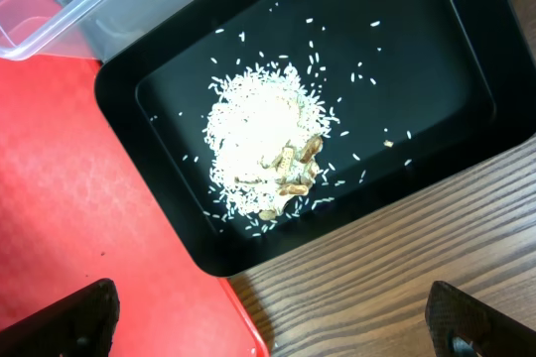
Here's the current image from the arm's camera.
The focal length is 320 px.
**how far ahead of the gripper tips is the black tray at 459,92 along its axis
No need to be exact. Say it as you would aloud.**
one hundred seventy-four millimetres

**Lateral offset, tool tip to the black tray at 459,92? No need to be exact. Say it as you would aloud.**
one hundred forty millimetres to the right

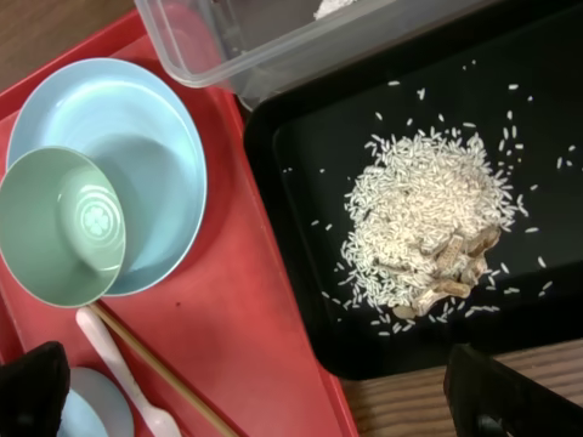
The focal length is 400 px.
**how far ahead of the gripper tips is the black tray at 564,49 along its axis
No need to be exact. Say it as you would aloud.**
one hundred eighty-one millimetres

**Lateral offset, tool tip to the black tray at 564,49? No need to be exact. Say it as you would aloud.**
one hundred eighty-one millimetres to the right

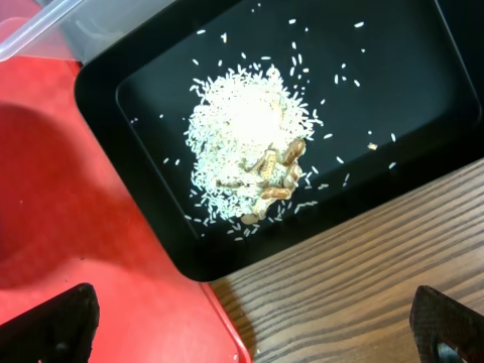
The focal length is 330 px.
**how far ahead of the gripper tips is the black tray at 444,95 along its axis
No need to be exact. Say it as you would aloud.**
one hundred seventy-four millimetres

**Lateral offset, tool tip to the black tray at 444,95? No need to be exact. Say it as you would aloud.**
one hundred forty millimetres to the right

